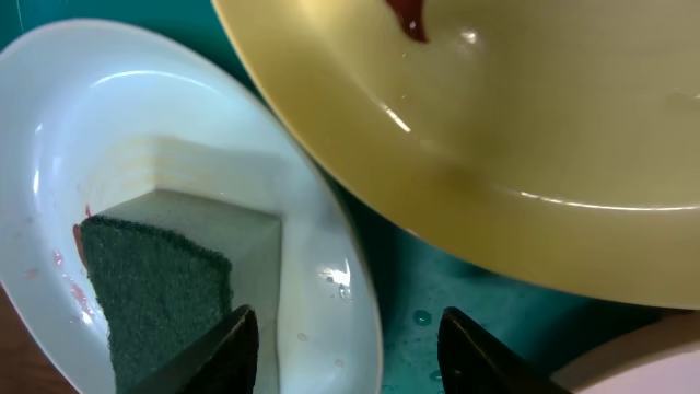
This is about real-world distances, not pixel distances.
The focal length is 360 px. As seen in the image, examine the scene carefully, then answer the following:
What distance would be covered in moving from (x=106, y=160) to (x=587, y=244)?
16.6 cm

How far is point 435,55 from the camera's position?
0.087m

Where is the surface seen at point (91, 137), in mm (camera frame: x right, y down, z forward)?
(-102, -23, 140)

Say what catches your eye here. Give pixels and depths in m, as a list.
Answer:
- yellow-green plate (525,164): 0.089 m

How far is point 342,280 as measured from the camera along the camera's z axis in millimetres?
120

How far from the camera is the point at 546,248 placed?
8.3 centimetres

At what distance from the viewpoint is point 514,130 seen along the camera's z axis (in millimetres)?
87

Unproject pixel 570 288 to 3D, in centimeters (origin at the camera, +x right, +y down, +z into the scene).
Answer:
(5.0, 2.1, 7.8)

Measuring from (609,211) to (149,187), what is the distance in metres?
0.150

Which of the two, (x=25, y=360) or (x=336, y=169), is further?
(x=25, y=360)

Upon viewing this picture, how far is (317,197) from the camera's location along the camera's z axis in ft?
0.364

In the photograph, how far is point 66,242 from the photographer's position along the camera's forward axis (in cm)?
16.8

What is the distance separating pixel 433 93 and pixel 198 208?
8.4cm

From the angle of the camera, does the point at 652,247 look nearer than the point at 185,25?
Yes

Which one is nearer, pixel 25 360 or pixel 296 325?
pixel 296 325

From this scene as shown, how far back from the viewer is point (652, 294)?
0.074 meters

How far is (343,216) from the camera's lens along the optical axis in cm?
10.9
